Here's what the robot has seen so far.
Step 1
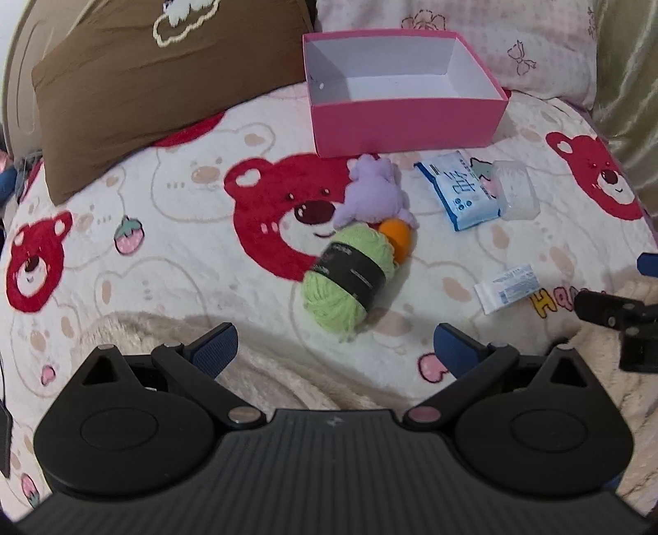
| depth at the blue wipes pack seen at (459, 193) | 37 centimeters |
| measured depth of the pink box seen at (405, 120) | 36 centimeters |
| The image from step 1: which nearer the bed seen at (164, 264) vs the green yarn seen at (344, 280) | the green yarn |
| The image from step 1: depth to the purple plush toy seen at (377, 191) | 37 centimeters |
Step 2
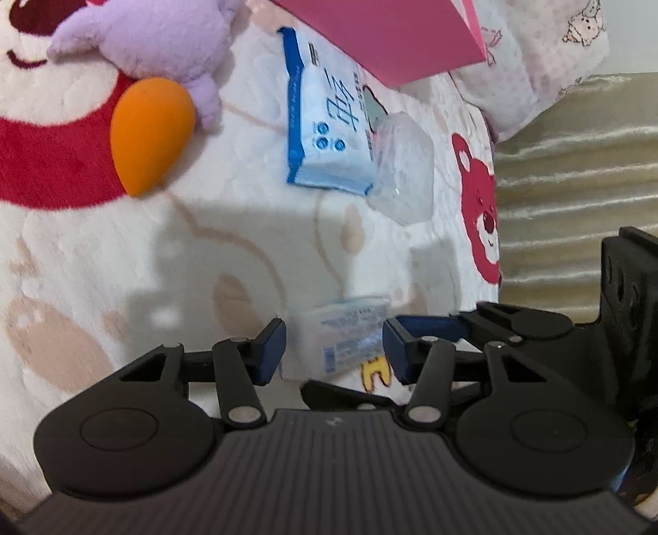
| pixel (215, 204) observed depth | 15 centimeters |
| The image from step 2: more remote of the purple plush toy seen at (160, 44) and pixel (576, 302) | pixel (576, 302) |
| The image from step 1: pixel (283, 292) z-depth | 36 centimeters |
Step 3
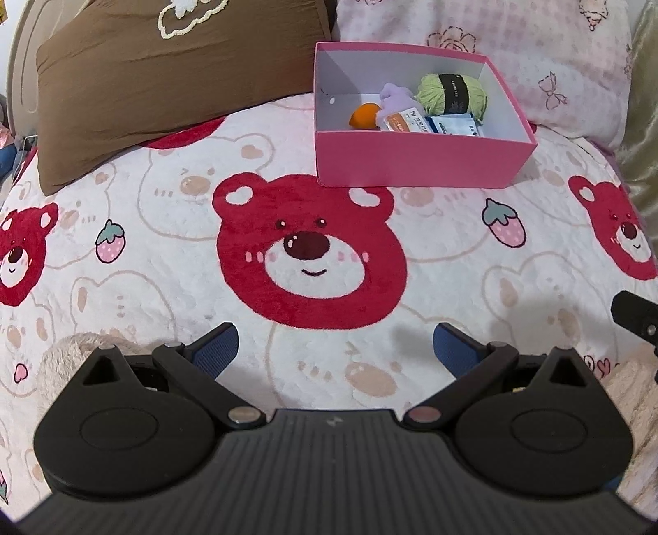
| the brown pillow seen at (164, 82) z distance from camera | 36 centimeters |
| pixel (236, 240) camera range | 35 centimeters |
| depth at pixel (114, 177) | 38 centimeters |
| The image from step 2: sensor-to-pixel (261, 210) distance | 17 centimeters |
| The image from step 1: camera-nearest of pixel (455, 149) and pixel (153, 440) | pixel (153, 440) |
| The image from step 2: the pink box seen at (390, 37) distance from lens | 20 centimeters |
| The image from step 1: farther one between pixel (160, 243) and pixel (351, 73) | pixel (351, 73) |
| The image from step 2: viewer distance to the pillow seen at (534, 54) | 30 centimeters |
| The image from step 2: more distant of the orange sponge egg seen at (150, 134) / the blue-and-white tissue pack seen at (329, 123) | the blue-and-white tissue pack |
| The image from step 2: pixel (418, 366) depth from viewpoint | 10 centimeters |
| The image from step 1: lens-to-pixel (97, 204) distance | 43 centimeters |
